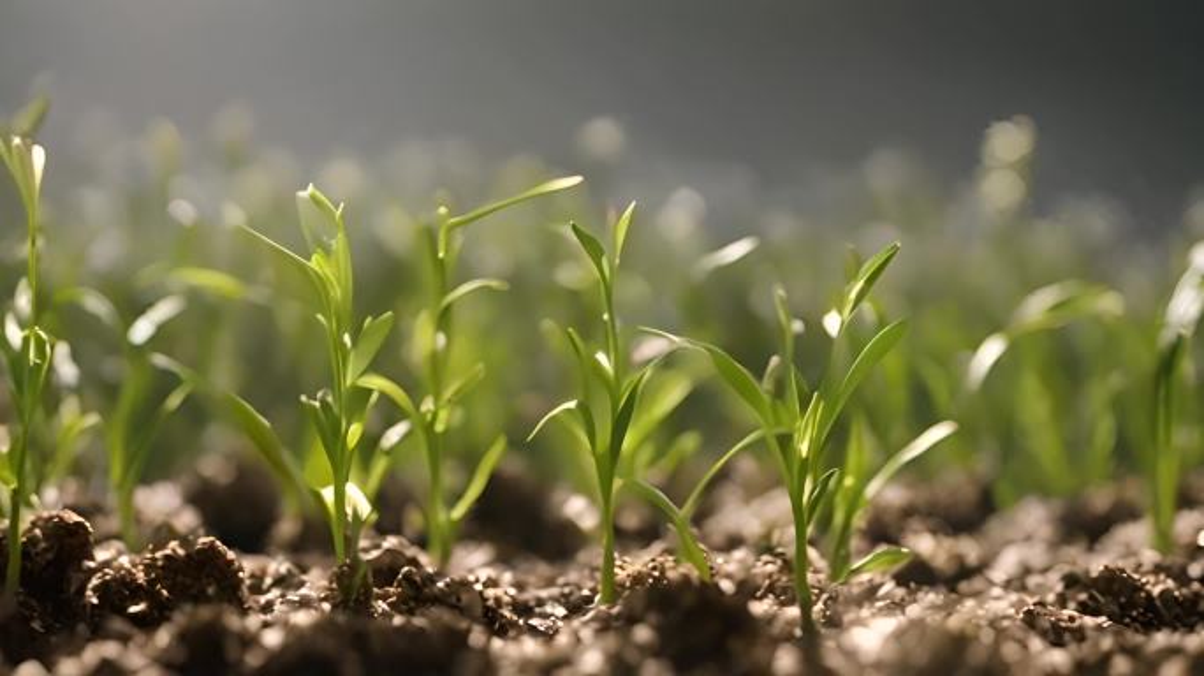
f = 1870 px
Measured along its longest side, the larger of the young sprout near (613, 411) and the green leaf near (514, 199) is the young sprout.
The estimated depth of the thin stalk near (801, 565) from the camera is 30 centimetres.
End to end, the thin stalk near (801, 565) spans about 2 centimetres.
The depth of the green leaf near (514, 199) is 31 centimetres.
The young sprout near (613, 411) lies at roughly 31 centimetres from the camera.
